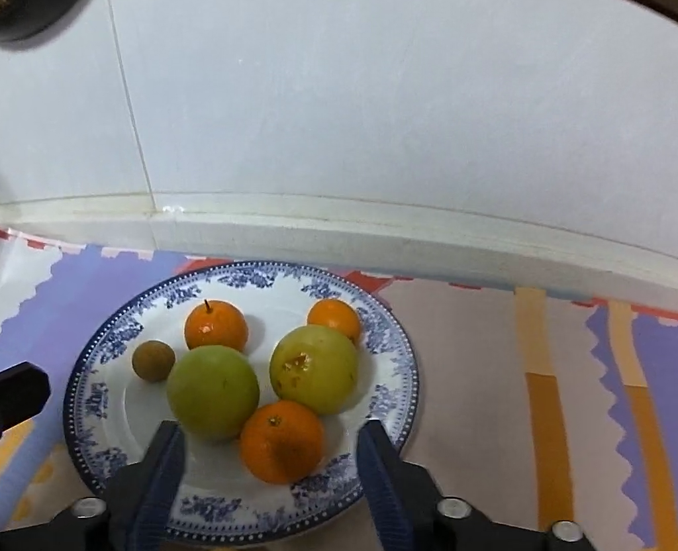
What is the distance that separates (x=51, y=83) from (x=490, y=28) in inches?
14.03

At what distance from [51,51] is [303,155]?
24.8cm

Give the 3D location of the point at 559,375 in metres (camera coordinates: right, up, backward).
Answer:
(0.156, -0.063, -0.249)

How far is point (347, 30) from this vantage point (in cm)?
23.4

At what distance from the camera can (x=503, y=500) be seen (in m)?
0.179

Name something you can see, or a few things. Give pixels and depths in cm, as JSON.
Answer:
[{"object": "small brown fruit", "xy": [153, 359], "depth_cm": 22.9}, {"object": "yellow-green apple", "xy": [315, 371], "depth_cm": 19.8}, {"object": "blue-and-white plate", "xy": [106, 387], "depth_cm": 22.2}, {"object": "green apple", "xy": [214, 392], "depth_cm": 18.5}]

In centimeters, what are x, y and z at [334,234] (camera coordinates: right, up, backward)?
(-0.3, 3.1, -31.3)

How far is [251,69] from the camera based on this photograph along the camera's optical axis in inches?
10.20

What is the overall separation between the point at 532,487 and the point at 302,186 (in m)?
0.259

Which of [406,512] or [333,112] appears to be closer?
[406,512]

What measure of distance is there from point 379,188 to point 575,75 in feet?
0.564

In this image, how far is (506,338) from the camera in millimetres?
273

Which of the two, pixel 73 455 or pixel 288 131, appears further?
pixel 288 131

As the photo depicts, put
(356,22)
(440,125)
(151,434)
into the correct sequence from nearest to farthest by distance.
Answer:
1. (151,434)
2. (356,22)
3. (440,125)

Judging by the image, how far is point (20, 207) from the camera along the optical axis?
364mm

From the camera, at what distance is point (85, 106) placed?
286mm

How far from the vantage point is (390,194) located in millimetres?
302

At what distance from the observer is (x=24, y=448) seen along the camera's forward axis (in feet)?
0.607
